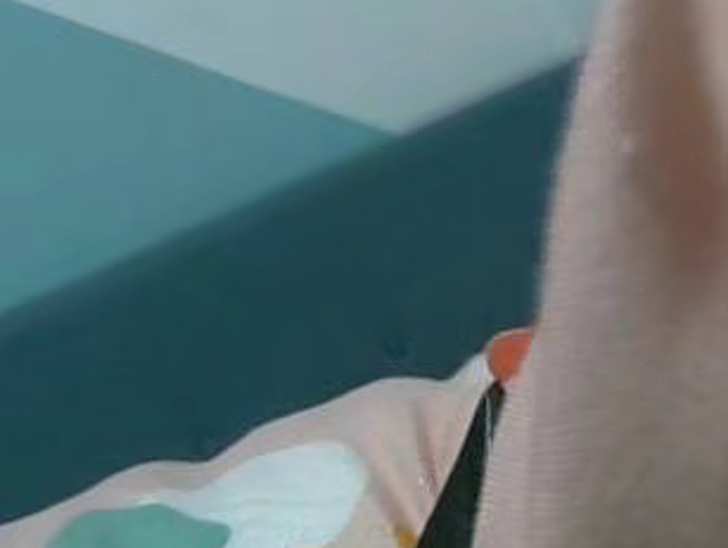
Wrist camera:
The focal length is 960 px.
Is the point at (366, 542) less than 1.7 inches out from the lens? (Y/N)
N

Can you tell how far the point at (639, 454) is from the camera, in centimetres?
approximately 5.8 centimetres

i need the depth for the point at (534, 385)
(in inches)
approximately 2.5 inches

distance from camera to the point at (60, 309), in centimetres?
approximately 96.8 centimetres

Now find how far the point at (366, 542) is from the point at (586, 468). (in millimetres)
approximately 47 millimetres

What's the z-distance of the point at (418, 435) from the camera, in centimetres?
approximately 11.7 centimetres

